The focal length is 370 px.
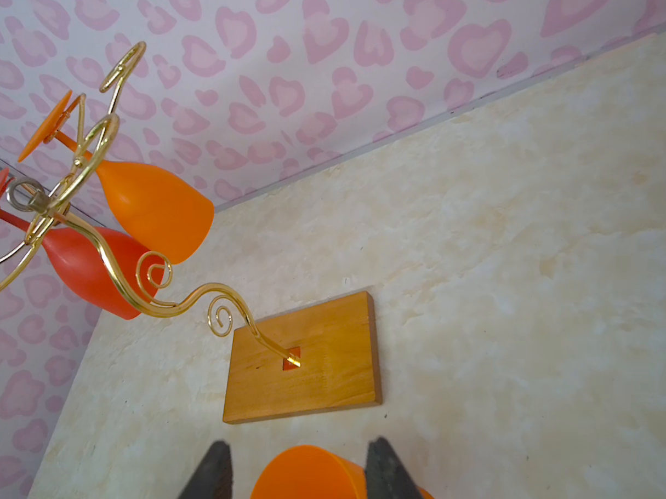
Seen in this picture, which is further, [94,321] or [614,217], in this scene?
[94,321]

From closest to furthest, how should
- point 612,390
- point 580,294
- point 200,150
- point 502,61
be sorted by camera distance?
point 612,390
point 580,294
point 502,61
point 200,150

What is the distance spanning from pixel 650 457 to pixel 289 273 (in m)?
0.410

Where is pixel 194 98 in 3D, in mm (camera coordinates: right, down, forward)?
(-228, -230, 581)

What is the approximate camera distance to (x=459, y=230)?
45.0cm

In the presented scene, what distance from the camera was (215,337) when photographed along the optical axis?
0.569 meters

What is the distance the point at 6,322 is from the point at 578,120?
3.377 ft

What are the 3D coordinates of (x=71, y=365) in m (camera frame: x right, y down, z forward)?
(-0.612, 0.252, 0.795)

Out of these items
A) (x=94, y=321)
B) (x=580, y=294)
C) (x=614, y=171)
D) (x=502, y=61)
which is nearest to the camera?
(x=580, y=294)

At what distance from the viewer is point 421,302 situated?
0.428 m

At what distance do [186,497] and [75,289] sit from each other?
36.9 centimetres

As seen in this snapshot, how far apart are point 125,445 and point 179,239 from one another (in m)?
0.388

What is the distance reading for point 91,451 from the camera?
589 millimetres

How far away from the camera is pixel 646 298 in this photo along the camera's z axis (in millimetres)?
334

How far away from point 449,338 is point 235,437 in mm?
291

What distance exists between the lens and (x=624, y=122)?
0.416 meters

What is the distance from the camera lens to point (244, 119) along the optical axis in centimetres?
60.9

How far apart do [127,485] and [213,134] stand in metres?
0.541

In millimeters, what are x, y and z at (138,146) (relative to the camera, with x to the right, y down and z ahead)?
(-376, -185, 670)

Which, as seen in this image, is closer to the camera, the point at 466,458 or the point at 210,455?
the point at 210,455

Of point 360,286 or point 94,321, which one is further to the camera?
point 94,321

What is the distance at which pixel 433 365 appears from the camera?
0.389 m

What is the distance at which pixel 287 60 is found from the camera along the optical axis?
52.4cm
